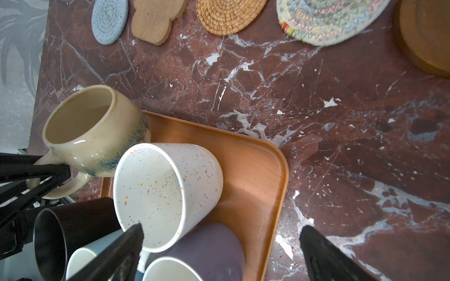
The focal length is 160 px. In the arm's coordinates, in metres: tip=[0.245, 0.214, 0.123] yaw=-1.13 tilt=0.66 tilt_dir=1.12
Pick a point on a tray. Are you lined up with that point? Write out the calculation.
Tray: pixel (255, 175)
Spot straight below the gripper: (256, 188)
Offset right in the image ≈ -0.001 m
Offset up in the image ≈ 0.015 m
Image right, in the arm's axes = (cos(yaw), sin(yaw)) = (cos(-1.13), sin(-1.13)) = (0.427, -0.904)
Image up, in the arm's axes = (-sin(yaw), cos(yaw)) = (0.904, 0.427)
Move = offset right × image right + offset up × image up = -0.001 × (0.427, -0.904) + 0.015 × (0.904, 0.427) = (0.013, 0.007) m
New position = tip + move = (0.245, 0.214) + (0.013, 0.007) = (0.258, 0.221) m
Length of the move = √(0.013² + 0.007²) = 0.015 m
Lined up (within 0.02 m)? 0.015 < 0.02, so yes
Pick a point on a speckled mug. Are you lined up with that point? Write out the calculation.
Speckled mug: pixel (158, 194)
Spot straight below the gripper: (256, 188)
Offset right in the image ≈ -0.112 m
Offset up in the image ≈ -0.008 m
Image right, in the arm's axes = (cos(yaw), sin(yaw)) = (cos(-1.13), sin(-1.13)) = (0.427, -0.904)
Image up, in the arm's axes = (-sin(yaw), cos(yaw)) = (0.904, 0.427)
Move = offset right × image right + offset up × image up = -0.112 × (0.427, -0.904) + (-0.008) × (0.904, 0.427) = (-0.055, 0.098) m
New position = tip + move = (0.245, 0.214) + (-0.055, 0.098) = (0.190, 0.312) m
Length of the move = √((-0.055)² + 0.098²) = 0.112 m
Lined up (within 0.02 m)? 0.112 ≥ 0.02, so no
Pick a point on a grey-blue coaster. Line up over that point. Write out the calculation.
Grey-blue coaster: pixel (109, 20)
Spot straight below the gripper: (256, 188)
Offset right in the image ≈ -0.281 m
Offset up in the image ≈ 0.279 m
Image right, in the arm's axes = (cos(yaw), sin(yaw)) = (cos(-1.13), sin(-1.13)) = (0.427, -0.904)
Image up, in the arm's axes = (-sin(yaw), cos(yaw)) = (0.904, 0.427)
Move = offset right × image right + offset up × image up = -0.281 × (0.427, -0.904) + 0.279 × (0.904, 0.427) = (0.132, 0.373) m
New position = tip + move = (0.245, 0.214) + (0.132, 0.373) = (0.377, 0.587) m
Length of the move = √(0.132² + 0.373²) = 0.396 m
Lined up before moving (within 0.02 m)? 0.396 ≥ 0.02, so no
